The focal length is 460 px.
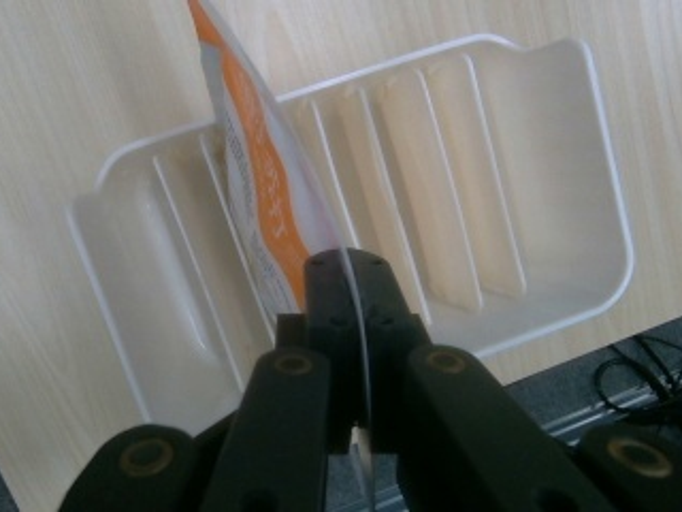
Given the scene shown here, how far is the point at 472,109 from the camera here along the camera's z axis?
0.263m

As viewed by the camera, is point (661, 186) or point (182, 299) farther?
point (661, 186)

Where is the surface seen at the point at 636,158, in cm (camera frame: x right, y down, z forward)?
(19.1, -6.3, 31.7)

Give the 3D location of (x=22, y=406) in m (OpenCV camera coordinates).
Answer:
(-0.193, 0.091, 0.263)

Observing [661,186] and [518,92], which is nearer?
[518,92]

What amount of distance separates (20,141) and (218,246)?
12.5 cm

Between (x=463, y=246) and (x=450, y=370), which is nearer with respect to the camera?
(x=450, y=370)

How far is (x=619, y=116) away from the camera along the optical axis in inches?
12.23

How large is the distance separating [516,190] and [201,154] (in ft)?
0.596

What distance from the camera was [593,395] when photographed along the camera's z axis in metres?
1.109

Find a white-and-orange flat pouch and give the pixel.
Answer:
[261, 171]

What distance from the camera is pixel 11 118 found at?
24.2 cm

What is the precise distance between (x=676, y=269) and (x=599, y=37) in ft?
0.539

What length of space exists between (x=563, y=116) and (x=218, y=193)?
182mm

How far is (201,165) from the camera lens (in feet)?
0.860

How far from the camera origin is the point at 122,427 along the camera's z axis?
0.898ft

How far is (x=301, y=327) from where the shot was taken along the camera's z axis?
0.089 m

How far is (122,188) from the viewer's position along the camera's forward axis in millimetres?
255
